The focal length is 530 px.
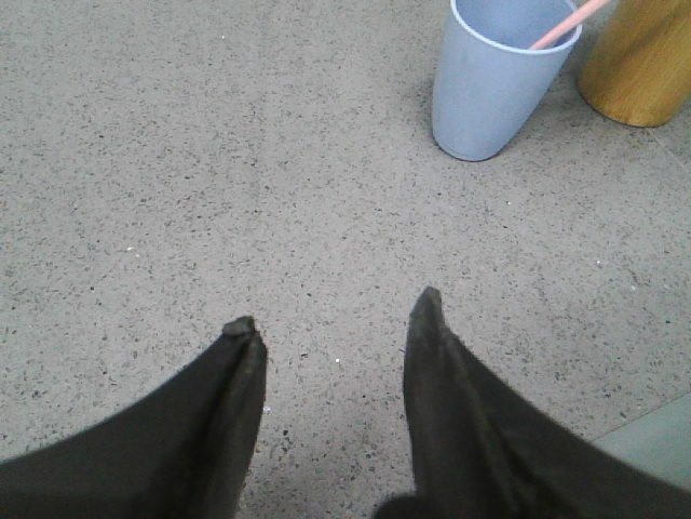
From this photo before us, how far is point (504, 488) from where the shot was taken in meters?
0.071

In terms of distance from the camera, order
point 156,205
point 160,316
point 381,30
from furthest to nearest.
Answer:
point 381,30, point 156,205, point 160,316

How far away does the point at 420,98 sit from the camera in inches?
16.58

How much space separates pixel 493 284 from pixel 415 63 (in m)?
0.211

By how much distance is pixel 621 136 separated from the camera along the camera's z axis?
0.413m

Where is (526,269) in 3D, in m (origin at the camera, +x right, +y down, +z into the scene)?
(0.115, 0.022, 0.339)

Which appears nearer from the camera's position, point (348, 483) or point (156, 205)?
point (348, 483)

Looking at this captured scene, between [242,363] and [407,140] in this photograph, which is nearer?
[242,363]

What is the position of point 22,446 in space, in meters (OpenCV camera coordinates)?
(-0.157, 0.102, 0.259)

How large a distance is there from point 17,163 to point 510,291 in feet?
1.082

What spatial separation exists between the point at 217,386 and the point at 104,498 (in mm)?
30

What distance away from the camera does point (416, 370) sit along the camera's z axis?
11.7cm

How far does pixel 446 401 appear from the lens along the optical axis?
0.314 feet

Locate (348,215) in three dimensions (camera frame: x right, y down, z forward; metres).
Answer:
(0.001, -0.013, 0.352)

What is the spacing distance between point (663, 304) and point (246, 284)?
0.846 ft

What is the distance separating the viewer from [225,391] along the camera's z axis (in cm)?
8.8

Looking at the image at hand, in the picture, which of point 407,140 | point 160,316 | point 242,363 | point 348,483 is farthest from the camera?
point 407,140

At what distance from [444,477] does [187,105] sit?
360 millimetres

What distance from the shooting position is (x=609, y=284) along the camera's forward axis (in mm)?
338

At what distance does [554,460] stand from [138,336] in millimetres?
267

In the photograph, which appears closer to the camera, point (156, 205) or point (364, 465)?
point (364, 465)

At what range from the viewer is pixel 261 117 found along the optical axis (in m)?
0.396

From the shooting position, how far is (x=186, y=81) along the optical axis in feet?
1.345
